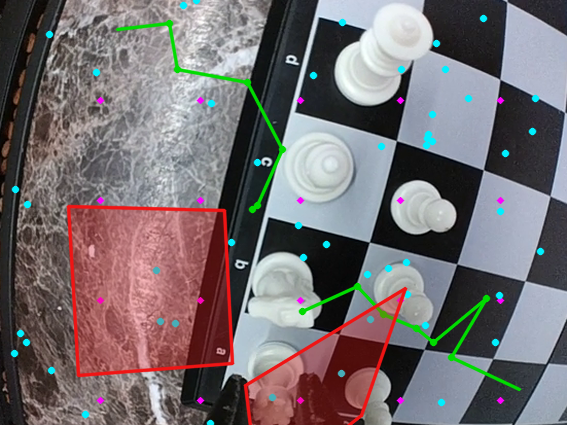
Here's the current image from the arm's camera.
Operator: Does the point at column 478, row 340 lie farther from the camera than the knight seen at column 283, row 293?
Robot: Yes
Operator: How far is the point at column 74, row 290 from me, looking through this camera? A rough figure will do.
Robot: About 13cm
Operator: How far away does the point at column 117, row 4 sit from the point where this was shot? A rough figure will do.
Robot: About 11cm
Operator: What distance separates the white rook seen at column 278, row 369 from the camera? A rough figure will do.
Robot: About 10cm
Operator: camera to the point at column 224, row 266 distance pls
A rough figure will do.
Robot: About 11cm
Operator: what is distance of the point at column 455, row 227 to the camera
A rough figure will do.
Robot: About 10cm
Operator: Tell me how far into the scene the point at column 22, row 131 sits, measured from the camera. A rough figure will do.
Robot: About 12cm
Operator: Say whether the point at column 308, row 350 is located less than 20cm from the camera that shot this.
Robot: Yes
